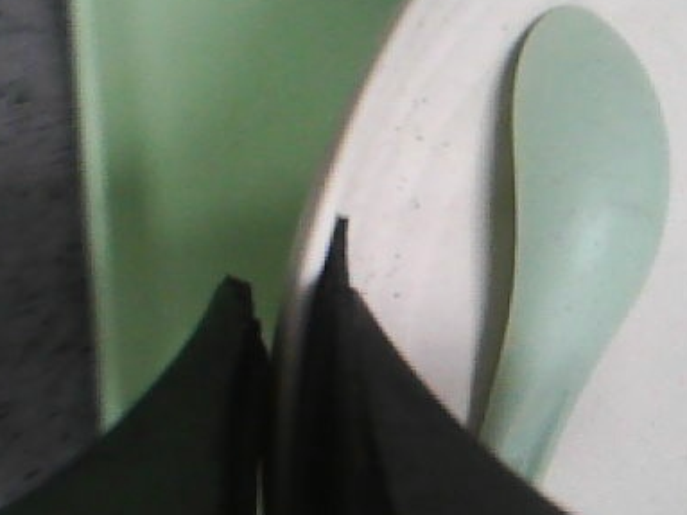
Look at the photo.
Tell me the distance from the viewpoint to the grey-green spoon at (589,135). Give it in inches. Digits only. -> 7.1
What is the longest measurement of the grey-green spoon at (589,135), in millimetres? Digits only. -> 84
